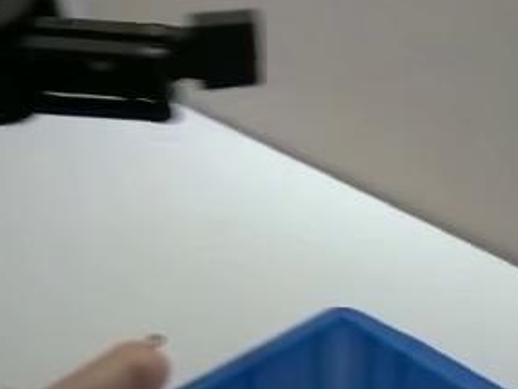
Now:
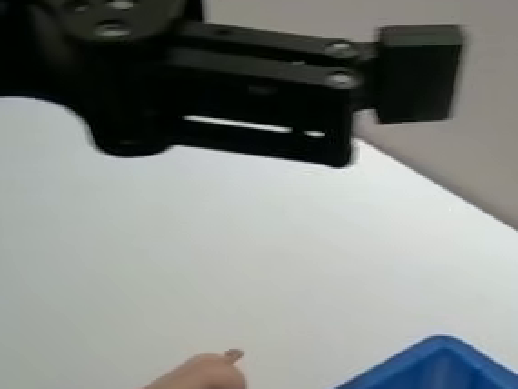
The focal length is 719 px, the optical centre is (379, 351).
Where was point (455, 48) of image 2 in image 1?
[246, 25]
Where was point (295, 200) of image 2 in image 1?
[223, 212]
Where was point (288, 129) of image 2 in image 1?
[125, 98]
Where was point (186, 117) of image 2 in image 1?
[44, 92]
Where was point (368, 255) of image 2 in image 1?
[291, 256]
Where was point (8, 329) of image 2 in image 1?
out of view
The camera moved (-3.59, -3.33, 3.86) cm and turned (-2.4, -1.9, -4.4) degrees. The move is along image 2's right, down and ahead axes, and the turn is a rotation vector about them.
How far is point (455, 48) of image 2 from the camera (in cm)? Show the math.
Same point in image 1: (246, 25)
Lens distortion: small
Without the rotation = (246, 25) rotated by (2.4, 1.9, 4.4) degrees = (295, -19)
Disparity in x = 295 - 455 = -160 px
Pixels from centre = 295 - 379 = -84 px
Depth = (focal length * move right - pixels from centre * move ahead) / disparity = (719 * (-3.59) - (-84) * 3.86) / (-160) = (-2581.21 - (-324.24)) / (-160) = -2256.97 / (-160) = 14.1 cm
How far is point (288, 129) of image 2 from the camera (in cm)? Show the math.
Same point in image 1: (125, 98)
Lens distortion: small
Without the rotation = (125, 98) rotated by (2.4, 1.9, 4.4) degrees = (169, 49)
Disparity in x = 169 - 288 = -119 px
Pixels from centre = 169 - 379 = -210 px
Depth = (focal length * move right - pixels from centre * move ahead) / disparity = (719 * (-3.59) - (-210) * 3.86) / (-119) = (-2581.21 - (-810.6)) / (-119) = -1770.61 / (-119) = 14.9 cm
